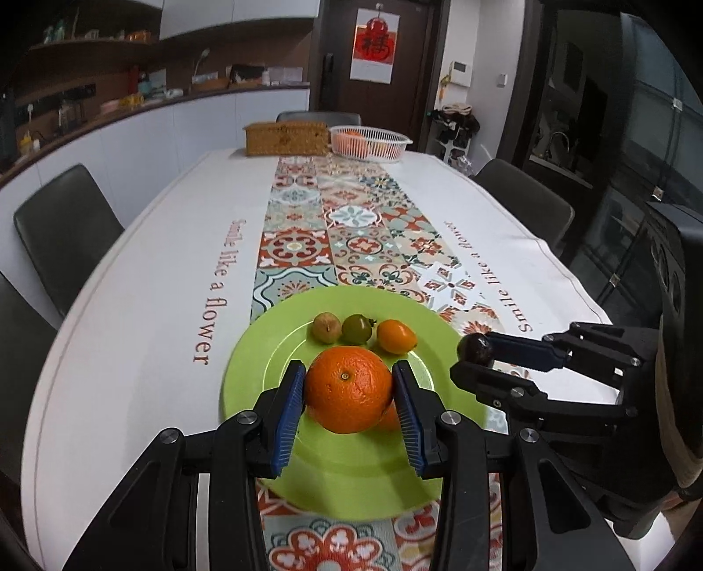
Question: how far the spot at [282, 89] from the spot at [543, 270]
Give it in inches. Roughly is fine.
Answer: 66 in

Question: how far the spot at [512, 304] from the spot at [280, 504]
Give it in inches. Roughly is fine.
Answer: 14 in

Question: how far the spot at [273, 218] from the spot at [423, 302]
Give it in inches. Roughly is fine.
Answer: 11 in

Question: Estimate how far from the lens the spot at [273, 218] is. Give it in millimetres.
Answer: 427 mm

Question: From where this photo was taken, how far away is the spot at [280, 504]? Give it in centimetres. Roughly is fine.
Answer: 15 cm

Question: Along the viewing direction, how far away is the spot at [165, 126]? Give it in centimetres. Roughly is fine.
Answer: 108 cm

